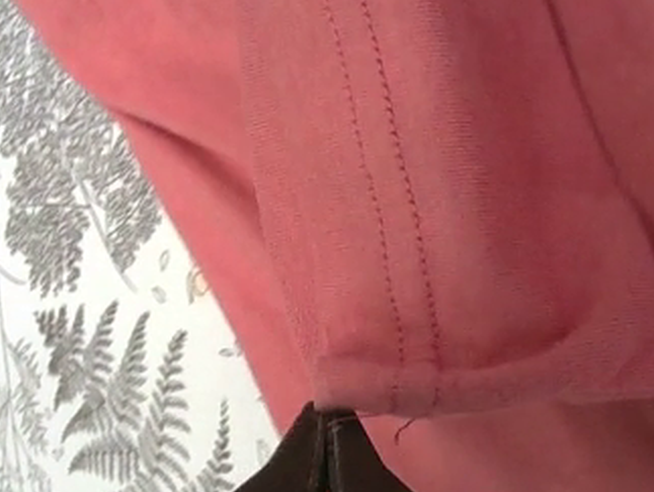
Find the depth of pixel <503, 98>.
5.9 inches
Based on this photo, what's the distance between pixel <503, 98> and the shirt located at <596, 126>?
1.3 inches
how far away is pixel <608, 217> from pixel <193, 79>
5.1 inches
